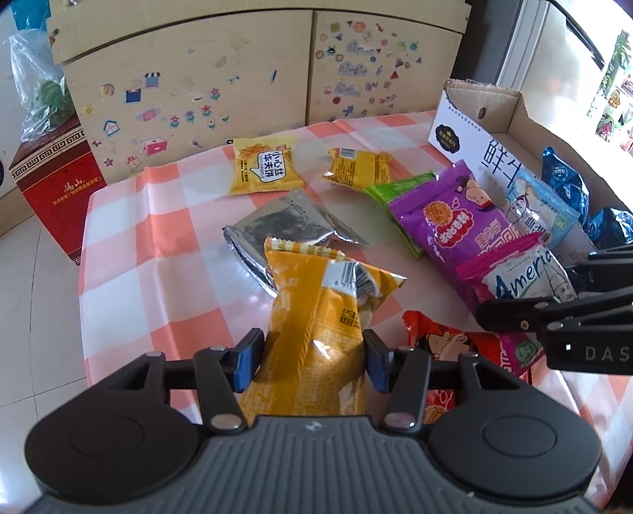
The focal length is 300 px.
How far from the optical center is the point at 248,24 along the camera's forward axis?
0.707 feet

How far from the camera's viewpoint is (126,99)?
217mm

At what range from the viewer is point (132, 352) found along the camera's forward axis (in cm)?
16.1

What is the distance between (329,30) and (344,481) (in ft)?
1.217

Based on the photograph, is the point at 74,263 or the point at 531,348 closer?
the point at 531,348

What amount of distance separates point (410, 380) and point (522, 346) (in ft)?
0.324

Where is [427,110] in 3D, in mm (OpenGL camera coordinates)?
(194, 261, -423)

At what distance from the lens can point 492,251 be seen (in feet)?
0.513

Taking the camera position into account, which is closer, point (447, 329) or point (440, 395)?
point (440, 395)

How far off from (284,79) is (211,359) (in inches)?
12.33

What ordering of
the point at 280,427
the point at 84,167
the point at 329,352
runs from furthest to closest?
the point at 84,167 > the point at 329,352 > the point at 280,427

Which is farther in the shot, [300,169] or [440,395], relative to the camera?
[300,169]

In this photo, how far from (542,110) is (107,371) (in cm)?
72.8

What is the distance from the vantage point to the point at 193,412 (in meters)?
0.142

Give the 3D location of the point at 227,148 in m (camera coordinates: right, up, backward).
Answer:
(-0.098, 0.134, -0.308)

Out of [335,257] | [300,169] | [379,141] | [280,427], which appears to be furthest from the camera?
[379,141]

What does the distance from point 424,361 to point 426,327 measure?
0.259 ft

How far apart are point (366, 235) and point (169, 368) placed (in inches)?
7.11

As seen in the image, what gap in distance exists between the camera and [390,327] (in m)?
0.185

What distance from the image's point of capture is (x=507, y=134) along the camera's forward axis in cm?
36.4

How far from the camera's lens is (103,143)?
23.8cm

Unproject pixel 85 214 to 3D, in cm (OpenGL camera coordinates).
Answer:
(-44.1, 9.8, -44.0)

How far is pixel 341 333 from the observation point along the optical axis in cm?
12.2
